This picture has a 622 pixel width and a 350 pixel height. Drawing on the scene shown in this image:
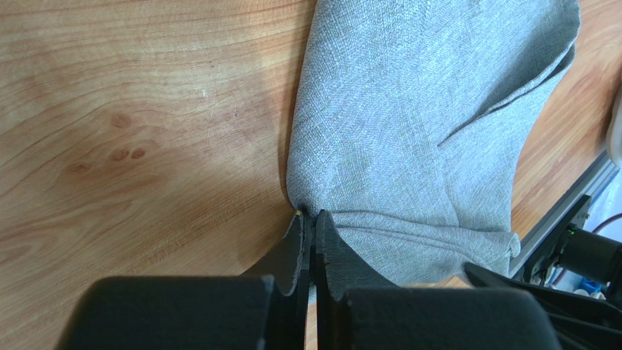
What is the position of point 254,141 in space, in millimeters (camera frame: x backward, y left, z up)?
(-128, 23, 13)

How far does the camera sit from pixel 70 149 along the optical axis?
0.09m

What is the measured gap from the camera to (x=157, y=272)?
0.392 feet

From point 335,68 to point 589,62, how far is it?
1.171 feet

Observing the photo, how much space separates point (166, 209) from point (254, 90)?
0.178 ft

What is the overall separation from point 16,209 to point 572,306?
254mm

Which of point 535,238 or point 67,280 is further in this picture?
point 535,238

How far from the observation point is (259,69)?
0.12m

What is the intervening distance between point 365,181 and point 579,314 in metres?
0.14

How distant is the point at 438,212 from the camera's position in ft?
0.72

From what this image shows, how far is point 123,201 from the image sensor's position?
4.16 inches

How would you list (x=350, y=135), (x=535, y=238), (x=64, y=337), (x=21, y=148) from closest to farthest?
(x=64, y=337), (x=21, y=148), (x=350, y=135), (x=535, y=238)

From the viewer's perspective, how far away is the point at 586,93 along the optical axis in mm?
362

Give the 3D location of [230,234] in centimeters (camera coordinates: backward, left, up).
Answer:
(-13.4, 3.4, -2.5)

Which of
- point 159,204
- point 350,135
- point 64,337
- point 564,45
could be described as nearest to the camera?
point 64,337

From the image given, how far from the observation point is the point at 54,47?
0.09 metres

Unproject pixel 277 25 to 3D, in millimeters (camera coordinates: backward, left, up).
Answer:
(-119, 12, 56)

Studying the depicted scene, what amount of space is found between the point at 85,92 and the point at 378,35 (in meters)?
0.12

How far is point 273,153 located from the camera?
135 mm

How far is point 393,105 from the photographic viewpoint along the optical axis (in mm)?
169

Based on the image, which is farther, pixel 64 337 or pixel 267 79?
pixel 267 79

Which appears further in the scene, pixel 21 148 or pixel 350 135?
pixel 350 135

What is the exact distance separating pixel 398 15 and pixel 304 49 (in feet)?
0.18
